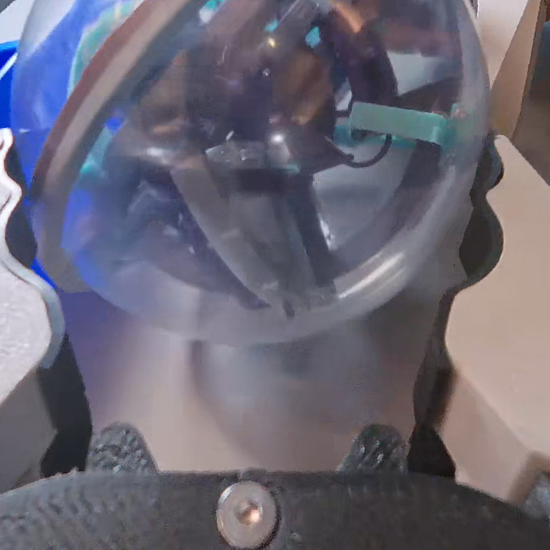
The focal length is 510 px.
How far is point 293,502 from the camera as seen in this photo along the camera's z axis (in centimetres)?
5.7

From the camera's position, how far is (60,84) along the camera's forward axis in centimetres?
10.5

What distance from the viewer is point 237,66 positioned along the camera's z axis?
0.340ft

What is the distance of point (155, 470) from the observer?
63 mm

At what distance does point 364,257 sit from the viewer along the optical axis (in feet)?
0.433

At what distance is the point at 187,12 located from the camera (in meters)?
0.092

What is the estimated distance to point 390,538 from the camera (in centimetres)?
5.6

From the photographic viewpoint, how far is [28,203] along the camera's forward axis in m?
0.112

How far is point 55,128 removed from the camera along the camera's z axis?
10.0 cm
